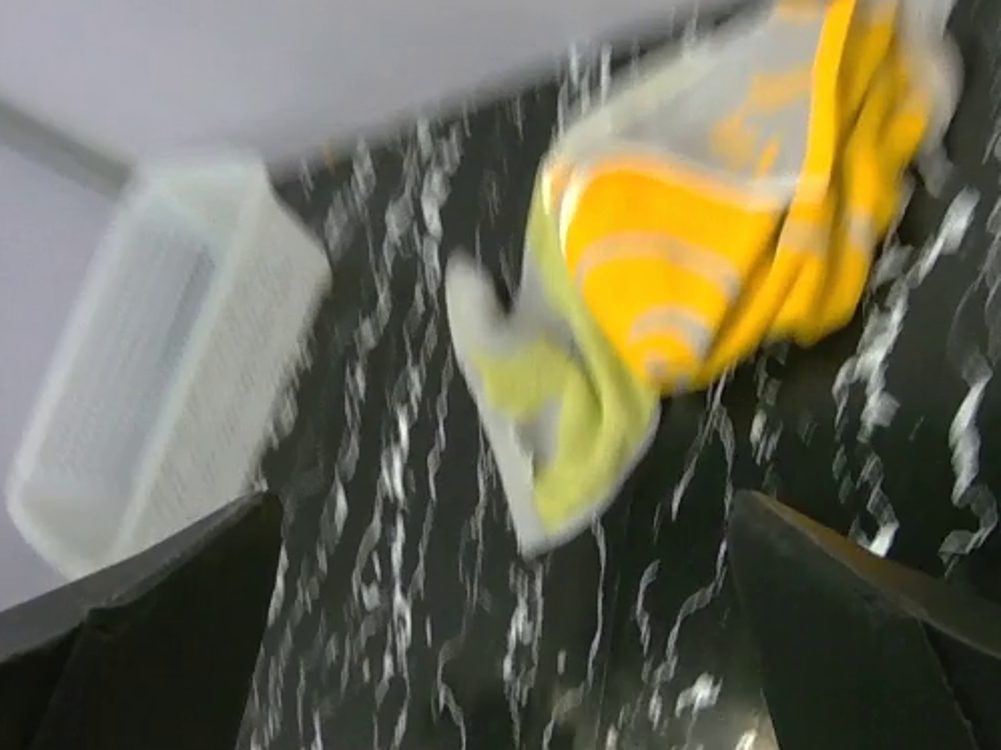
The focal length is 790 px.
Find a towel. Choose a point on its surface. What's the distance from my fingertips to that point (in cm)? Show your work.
Where the fingertips would meet: at (502, 510), depth ≈ 14.9 cm
Towel: at (715, 209), depth ≈ 40.1 cm
Forward = object depth - fingertip depth = 40.1 - 14.9 = 25.2 cm
Right of the fingertips ≈ 10.6 cm
Down from the fingertips ≈ -12.1 cm
Total distance = √(forward² + right² + down²) = √(25.2² + 10.6² + (-12.1)²) = 29.9 cm
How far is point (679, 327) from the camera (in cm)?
39.4
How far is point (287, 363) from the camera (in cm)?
71.0
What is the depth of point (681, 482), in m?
0.428
